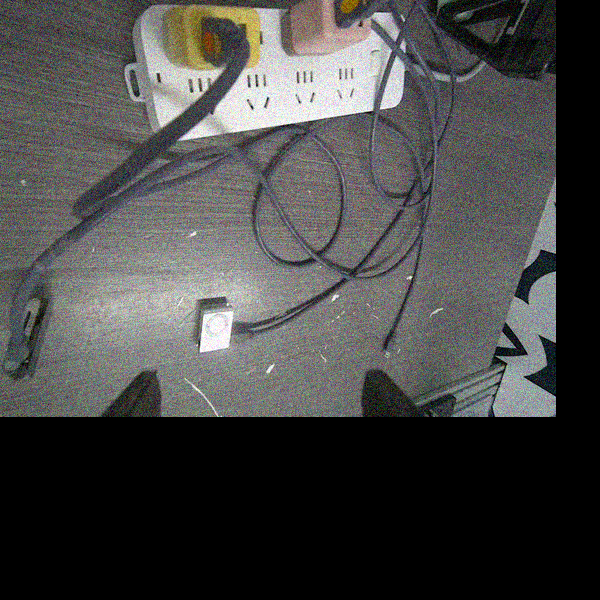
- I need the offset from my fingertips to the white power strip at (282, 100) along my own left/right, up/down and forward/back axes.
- right by 2.0 centimetres, up by 6.4 centimetres, forward by 17.3 centimetres
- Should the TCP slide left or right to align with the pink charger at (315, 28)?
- right
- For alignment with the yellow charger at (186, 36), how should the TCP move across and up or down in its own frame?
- left by 3.3 centimetres, up by 9.8 centimetres
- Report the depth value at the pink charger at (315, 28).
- around 18.1 centimetres
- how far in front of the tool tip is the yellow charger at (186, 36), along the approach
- around 10.0 centimetres
